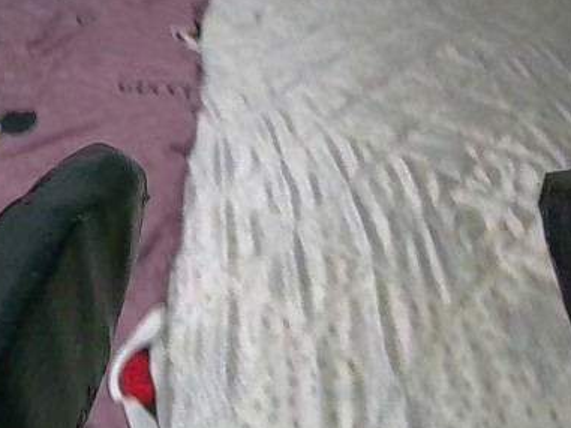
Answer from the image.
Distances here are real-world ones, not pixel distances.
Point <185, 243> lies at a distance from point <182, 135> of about 6.8 in.
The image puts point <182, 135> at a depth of 29.5 in.
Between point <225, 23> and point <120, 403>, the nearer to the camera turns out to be point <120, 403>.
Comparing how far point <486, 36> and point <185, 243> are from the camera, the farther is point <486, 36>.
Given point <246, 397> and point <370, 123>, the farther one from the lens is point <370, 123>.
